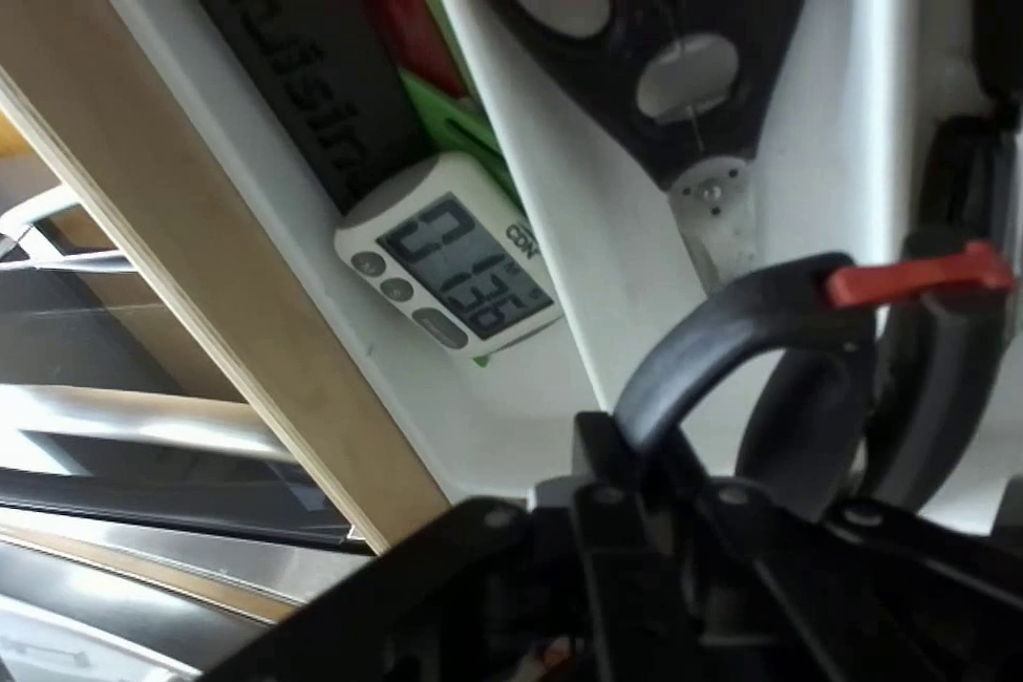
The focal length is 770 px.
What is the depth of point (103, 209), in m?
0.221
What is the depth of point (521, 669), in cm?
12.4
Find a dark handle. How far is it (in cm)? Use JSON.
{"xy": [766, 313], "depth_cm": 13.4}
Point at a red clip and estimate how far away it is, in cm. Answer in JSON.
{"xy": [859, 286], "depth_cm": 13.3}
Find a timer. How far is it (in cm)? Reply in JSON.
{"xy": [435, 239], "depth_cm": 26.7}
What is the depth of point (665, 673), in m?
0.080
